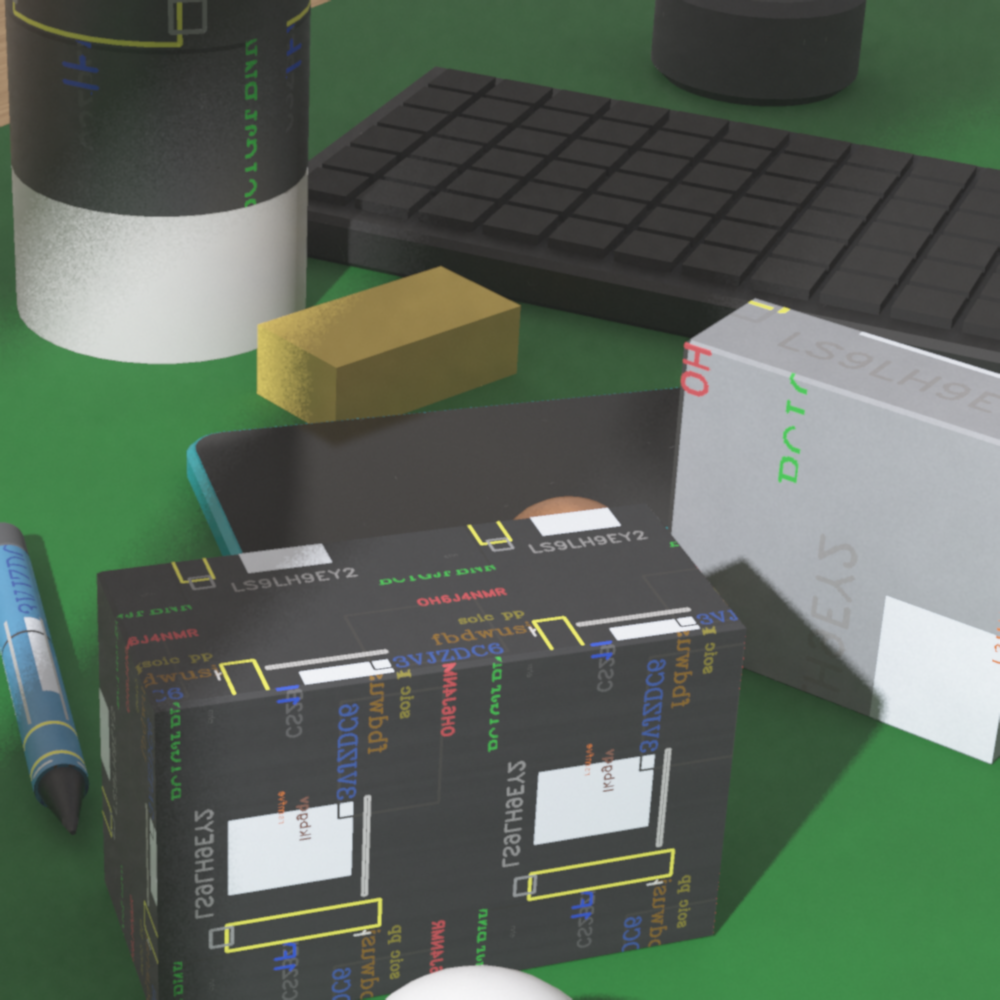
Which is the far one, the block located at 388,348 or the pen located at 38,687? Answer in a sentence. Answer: It's the block.
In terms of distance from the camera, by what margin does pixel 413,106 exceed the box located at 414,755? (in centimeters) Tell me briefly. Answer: Close to 36.4 centimetres.
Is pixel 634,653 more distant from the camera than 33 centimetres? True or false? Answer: true
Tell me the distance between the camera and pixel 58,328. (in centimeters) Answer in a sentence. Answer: Its depth is about 68.0 centimetres.
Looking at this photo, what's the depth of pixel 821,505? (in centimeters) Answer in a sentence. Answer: Its depth is about 53.3 centimetres.
